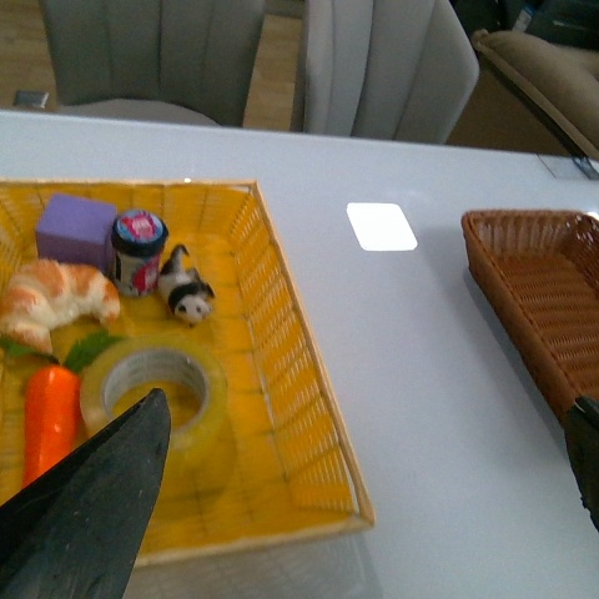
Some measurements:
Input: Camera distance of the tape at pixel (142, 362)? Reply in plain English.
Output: The camera sees the tape at pixel (142, 362) at a depth of 41.0cm.
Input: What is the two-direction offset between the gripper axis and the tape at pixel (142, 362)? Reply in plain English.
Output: To center the tape at pixel (142, 362) on the tool axis, the gripper moves 15.3cm left and 17.6cm down.
